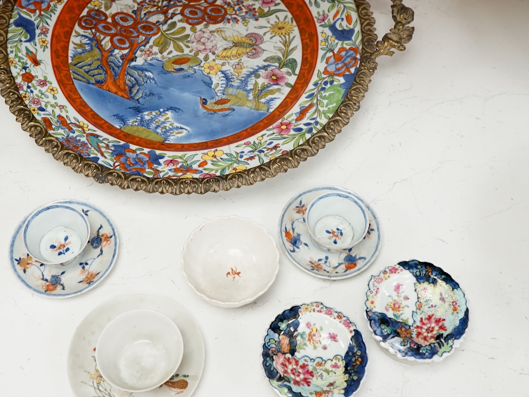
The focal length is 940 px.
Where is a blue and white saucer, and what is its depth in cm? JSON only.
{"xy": [74, 269], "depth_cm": 95.9}
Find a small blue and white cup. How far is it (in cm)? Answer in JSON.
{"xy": [56, 233], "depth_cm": 97.8}
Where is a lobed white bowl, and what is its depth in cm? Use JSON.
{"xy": [230, 261], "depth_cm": 98.0}
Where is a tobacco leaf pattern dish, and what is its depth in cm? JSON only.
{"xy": [181, 46], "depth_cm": 110.0}
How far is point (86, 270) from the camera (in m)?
0.96
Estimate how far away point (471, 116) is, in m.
1.08
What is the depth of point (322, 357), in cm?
92.0
